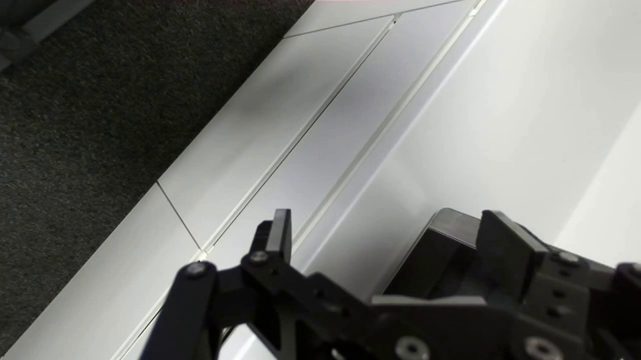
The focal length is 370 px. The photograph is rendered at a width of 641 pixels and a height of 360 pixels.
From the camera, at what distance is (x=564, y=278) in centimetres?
11.1

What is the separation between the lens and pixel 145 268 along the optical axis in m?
0.80

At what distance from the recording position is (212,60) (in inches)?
48.87

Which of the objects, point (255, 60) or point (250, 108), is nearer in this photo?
point (250, 108)

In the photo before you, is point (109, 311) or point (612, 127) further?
point (109, 311)

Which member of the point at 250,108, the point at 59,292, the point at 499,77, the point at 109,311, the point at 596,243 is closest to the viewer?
the point at 499,77

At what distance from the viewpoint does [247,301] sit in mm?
112

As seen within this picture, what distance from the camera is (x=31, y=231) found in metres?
1.13

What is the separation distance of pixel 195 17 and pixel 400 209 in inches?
40.65

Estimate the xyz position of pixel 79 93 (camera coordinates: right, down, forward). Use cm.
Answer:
(-71.9, -26.1, 108.4)

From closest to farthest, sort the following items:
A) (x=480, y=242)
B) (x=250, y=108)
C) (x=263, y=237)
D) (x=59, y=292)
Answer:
(x=263, y=237), (x=480, y=242), (x=250, y=108), (x=59, y=292)

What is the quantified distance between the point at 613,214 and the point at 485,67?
13.97 inches

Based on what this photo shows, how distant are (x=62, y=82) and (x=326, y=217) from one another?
1.01 metres

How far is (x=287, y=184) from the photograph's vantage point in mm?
596

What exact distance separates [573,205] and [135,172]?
3.987 feet

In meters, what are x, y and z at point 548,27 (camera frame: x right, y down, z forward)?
(0.323, -0.221, 0.526)

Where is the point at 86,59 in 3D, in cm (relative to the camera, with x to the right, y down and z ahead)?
(-68.5, -35.6, 106.7)

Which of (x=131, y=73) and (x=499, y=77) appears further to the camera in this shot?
(x=131, y=73)

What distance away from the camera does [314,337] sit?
3.94 inches

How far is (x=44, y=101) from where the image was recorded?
1.05 m

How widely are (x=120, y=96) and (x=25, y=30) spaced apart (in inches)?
11.50

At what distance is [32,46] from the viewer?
0.88 metres
